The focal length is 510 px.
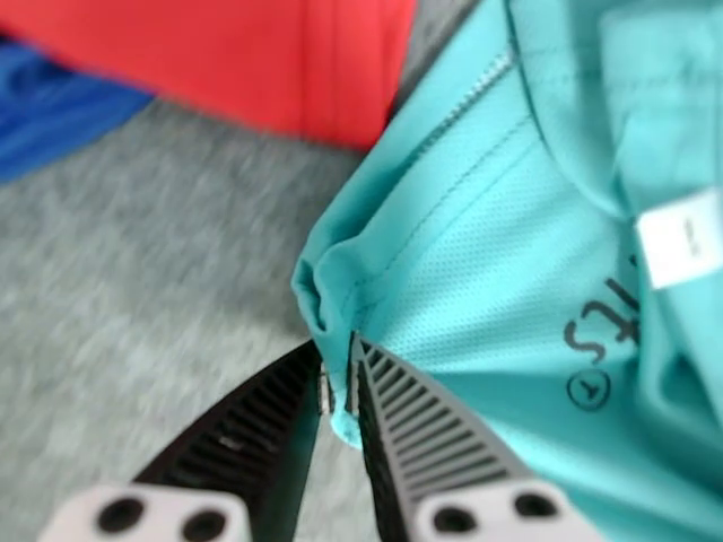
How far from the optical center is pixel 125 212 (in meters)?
0.124

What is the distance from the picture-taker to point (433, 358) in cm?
13.5

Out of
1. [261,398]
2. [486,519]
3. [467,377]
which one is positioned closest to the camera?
[486,519]

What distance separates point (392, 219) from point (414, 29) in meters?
0.048

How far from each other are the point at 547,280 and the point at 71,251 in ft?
0.397

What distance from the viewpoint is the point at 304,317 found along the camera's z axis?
0.414 ft

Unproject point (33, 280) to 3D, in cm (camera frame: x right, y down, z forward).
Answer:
(-7.6, 0.3, 12.2)

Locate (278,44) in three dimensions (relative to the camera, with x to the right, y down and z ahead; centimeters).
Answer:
(-1.7, -5.0, 11.6)

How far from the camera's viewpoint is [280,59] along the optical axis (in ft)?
0.383

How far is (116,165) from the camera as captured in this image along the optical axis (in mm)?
122

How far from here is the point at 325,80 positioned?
121mm

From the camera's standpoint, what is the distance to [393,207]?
5.14 inches

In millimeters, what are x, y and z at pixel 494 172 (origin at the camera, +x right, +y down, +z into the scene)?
(37, -25, 134)

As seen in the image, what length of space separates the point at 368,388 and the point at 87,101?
87 millimetres

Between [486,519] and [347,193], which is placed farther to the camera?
[347,193]

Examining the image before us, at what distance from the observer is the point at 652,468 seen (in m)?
0.141

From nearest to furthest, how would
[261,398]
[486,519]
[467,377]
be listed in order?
[486,519] < [261,398] < [467,377]

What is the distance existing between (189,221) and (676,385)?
0.136 meters

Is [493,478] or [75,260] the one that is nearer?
[493,478]

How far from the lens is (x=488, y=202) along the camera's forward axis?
13.5 centimetres

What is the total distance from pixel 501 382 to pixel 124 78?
0.117 metres

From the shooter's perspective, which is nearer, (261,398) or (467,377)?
(261,398)

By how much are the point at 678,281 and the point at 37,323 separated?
0.161m
